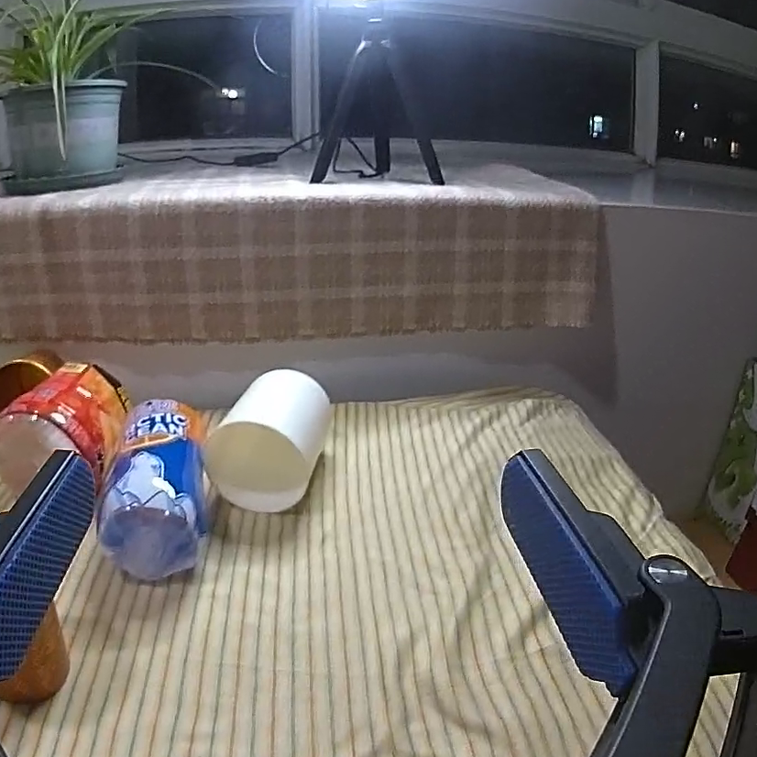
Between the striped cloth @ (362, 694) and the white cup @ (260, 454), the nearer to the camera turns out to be the striped cloth.
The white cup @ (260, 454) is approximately 6.7 centimeters in width.
